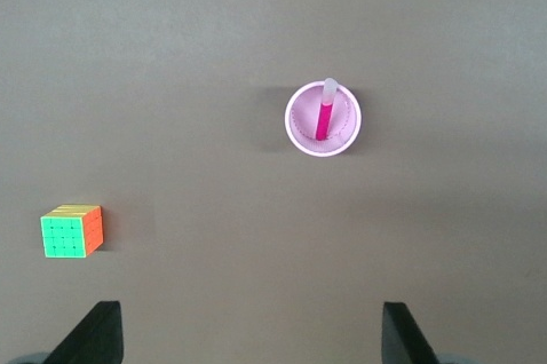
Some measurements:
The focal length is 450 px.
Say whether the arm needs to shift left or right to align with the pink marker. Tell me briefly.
Going by the photo, right.
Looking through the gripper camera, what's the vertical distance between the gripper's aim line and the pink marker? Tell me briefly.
It's 119 mm up.
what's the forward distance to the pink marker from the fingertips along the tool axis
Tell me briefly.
Estimated 360 mm.
